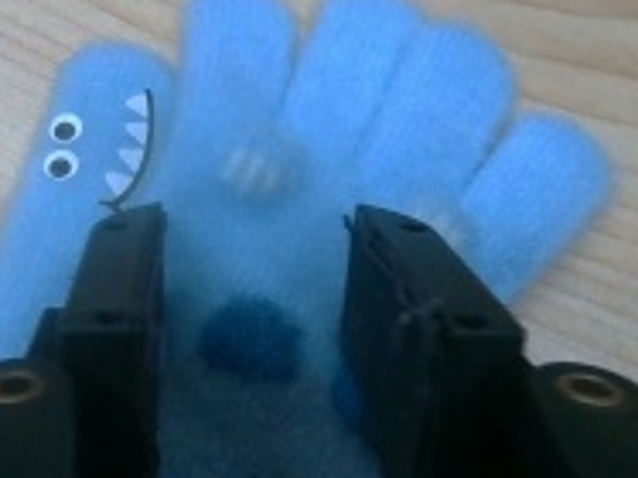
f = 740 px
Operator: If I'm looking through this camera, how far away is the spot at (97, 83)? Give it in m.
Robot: 0.120 metres.
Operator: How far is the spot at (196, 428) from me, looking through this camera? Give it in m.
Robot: 0.091 metres.
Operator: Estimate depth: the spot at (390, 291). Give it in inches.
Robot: 3.3 inches.
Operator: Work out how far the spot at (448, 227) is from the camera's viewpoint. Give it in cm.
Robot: 11.8 centimetres.
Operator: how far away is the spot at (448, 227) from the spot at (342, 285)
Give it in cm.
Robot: 2.5 centimetres.
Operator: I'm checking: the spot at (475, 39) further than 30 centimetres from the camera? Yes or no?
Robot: No.
